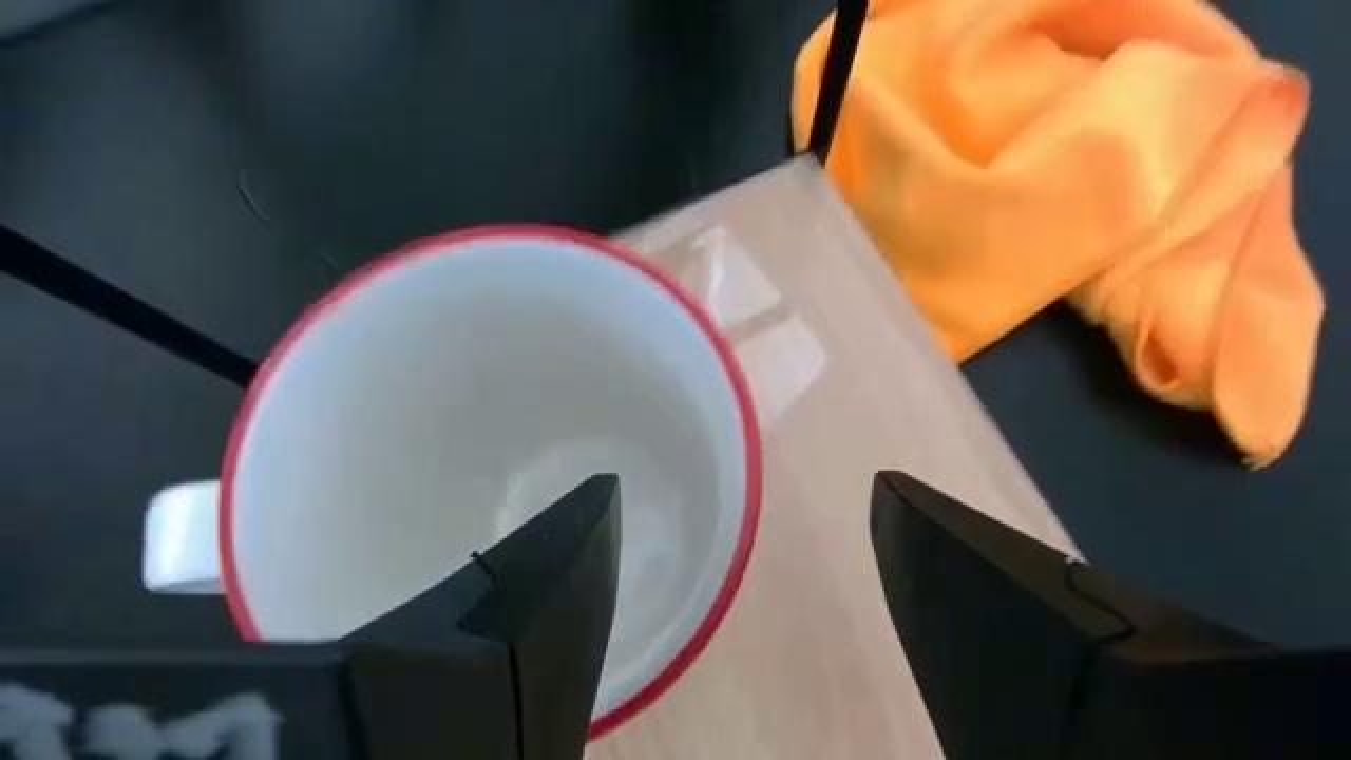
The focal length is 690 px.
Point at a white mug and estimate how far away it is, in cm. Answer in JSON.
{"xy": [509, 366], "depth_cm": 13.9}
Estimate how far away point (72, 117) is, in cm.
32.5
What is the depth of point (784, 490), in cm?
20.5
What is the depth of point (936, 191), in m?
0.242
